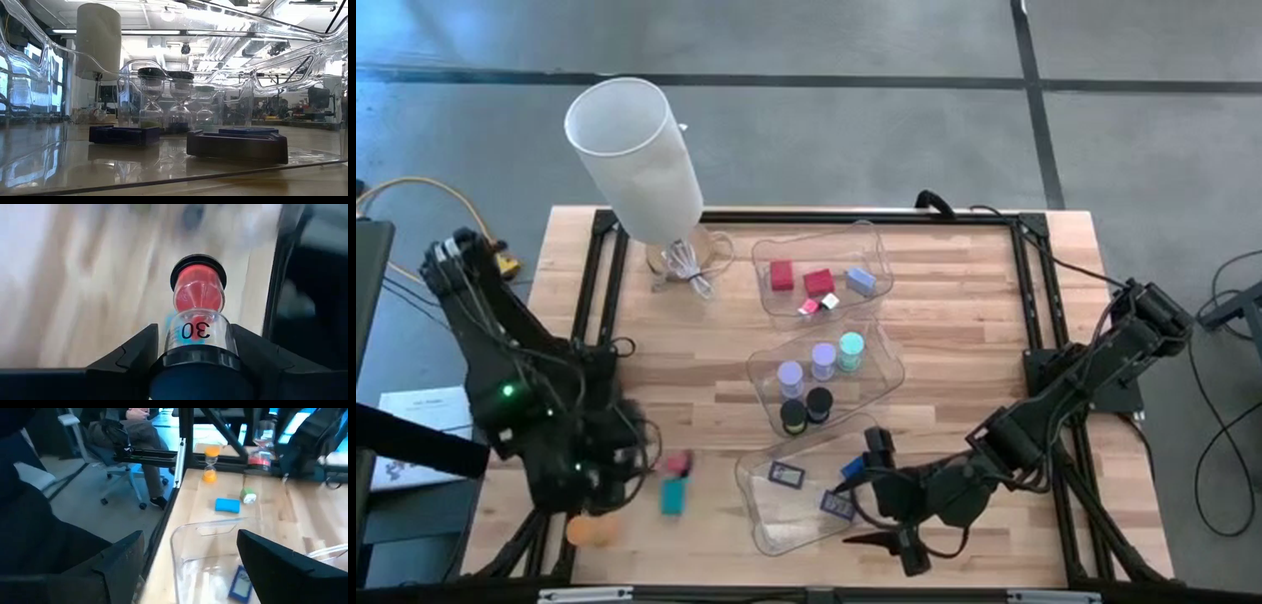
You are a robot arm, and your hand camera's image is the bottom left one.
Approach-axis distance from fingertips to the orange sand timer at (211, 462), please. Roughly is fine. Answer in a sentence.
The approach depth from the fingertips to the orange sand timer at (211, 462) is about 0.44 meters.
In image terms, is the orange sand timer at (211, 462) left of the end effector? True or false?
False
